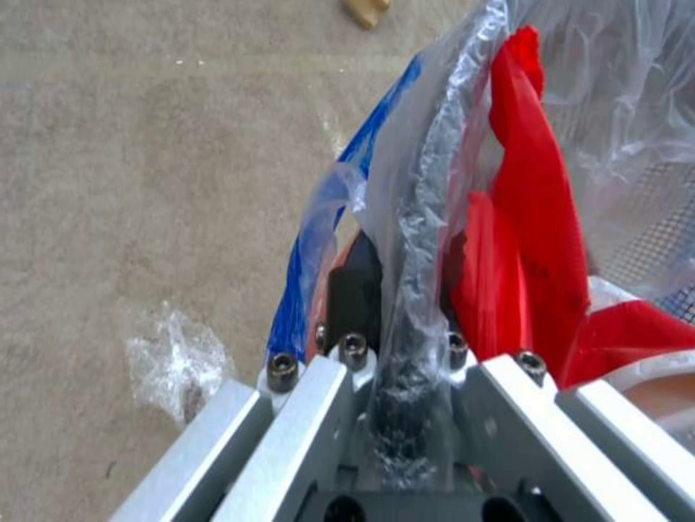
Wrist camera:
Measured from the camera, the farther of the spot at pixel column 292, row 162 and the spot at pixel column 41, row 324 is the spot at pixel column 292, row 162.
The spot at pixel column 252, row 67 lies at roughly 28 in from the camera.
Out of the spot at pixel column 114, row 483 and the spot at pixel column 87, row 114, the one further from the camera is the spot at pixel column 87, row 114.
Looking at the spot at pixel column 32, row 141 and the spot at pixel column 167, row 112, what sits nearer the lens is the spot at pixel column 32, row 141.
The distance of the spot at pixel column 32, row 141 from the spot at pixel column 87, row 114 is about 3 in.
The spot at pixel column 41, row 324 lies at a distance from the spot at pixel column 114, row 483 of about 7 in.
